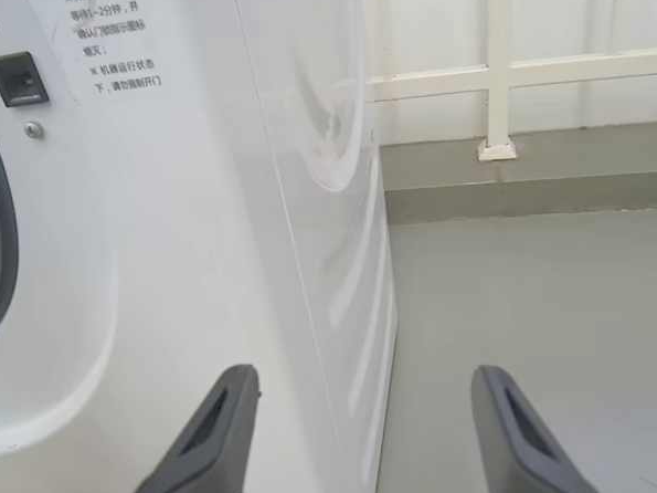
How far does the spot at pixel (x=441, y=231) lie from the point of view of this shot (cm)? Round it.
97 cm

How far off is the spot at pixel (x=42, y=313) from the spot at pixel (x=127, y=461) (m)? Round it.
0.11 m

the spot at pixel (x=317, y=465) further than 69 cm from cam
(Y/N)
N

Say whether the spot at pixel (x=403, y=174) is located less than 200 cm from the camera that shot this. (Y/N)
Y

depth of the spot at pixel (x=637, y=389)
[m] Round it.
0.59 m

